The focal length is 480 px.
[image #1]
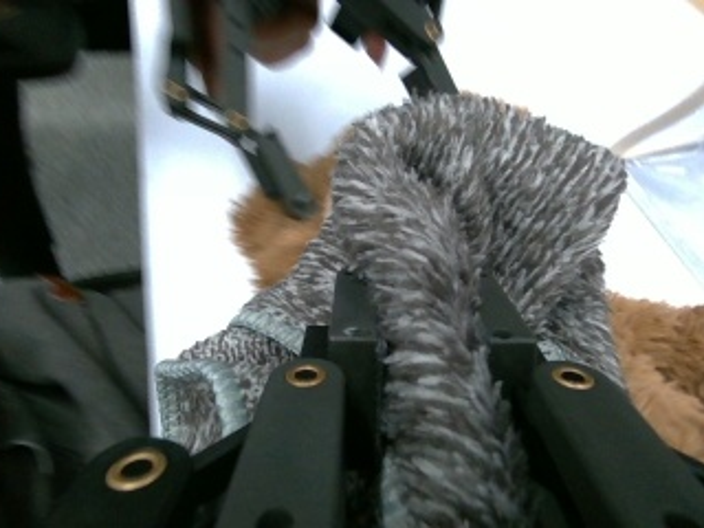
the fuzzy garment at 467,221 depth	10.1 cm
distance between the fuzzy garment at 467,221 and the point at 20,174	44.8 cm
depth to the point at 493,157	10.6 cm
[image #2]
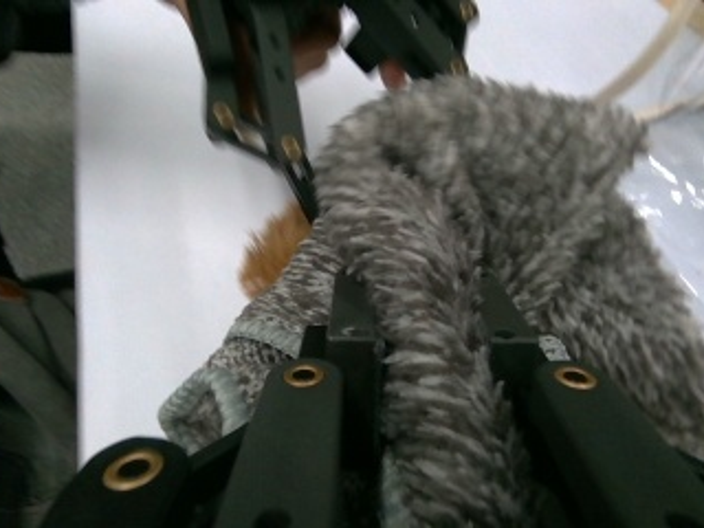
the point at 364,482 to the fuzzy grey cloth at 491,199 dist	6.1 cm
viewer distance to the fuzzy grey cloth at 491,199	10.0 cm
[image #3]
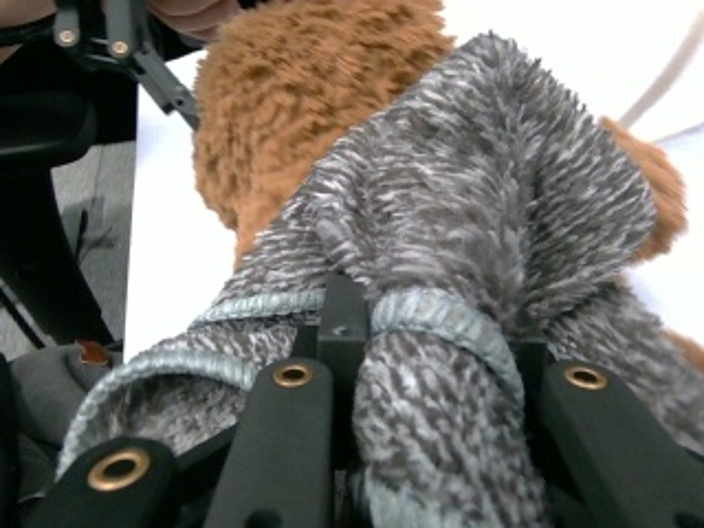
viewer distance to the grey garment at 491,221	8.9 cm
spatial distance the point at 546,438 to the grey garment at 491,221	3.9 cm
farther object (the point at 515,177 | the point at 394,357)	The point at 515,177
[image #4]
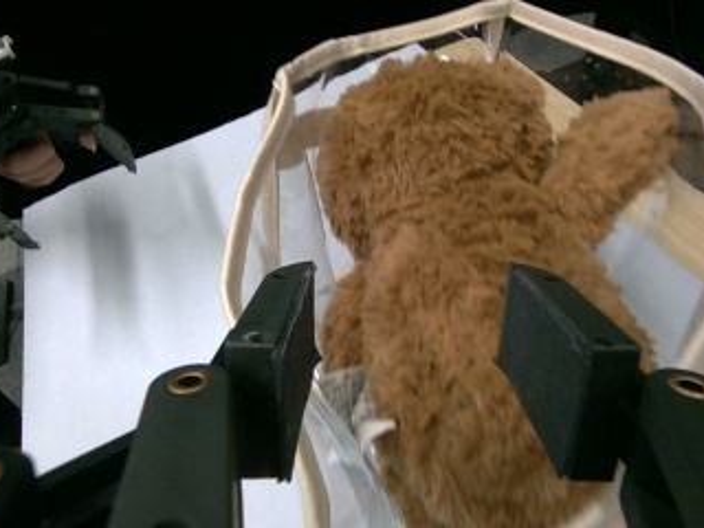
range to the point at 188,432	5.8 cm
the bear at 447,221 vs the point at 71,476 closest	The point at 71,476
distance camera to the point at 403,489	18.5 cm
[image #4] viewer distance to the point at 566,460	7.4 cm
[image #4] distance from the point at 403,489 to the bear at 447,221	11.0 cm
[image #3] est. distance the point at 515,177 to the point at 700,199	23.7 cm
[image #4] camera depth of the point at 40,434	36.3 cm
